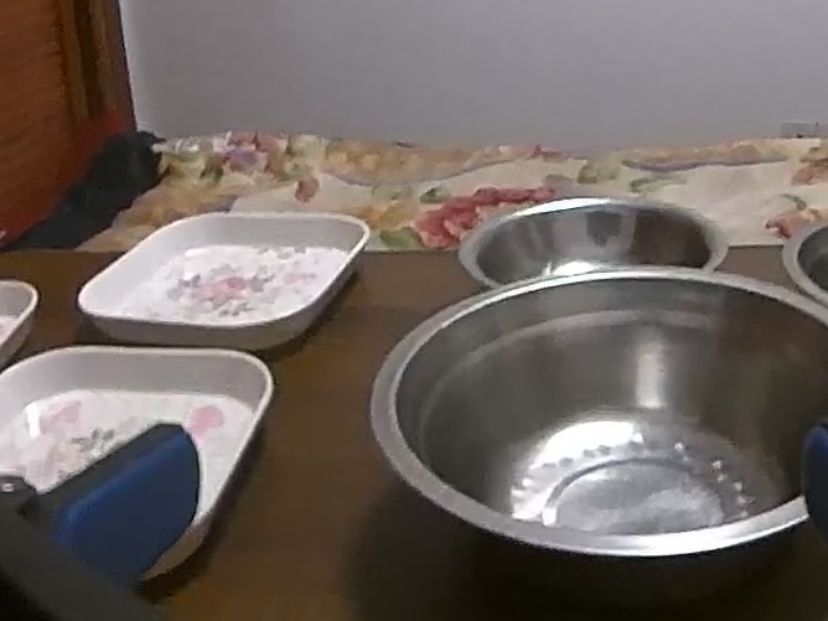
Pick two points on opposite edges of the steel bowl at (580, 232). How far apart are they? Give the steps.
Actual span ≈ 12.7 cm
Edge pixels: (461, 248), (717, 227)
Span in the image = √((717 − 461)² + (248 − 227)²) = 257 px
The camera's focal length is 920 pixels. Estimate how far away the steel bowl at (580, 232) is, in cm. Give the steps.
Distance = focal length × actual span ÷ span in the image = 920 × 12.7 ÷ 257 = 45.5 cm
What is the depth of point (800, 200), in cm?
128.3
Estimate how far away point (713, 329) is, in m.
0.343
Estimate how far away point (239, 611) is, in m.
0.264
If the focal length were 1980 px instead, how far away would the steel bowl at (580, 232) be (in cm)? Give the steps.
Distance = focal length × actual span ÷ span in the image = 1980 × 12.7 ÷ 257 = 97.8 cm
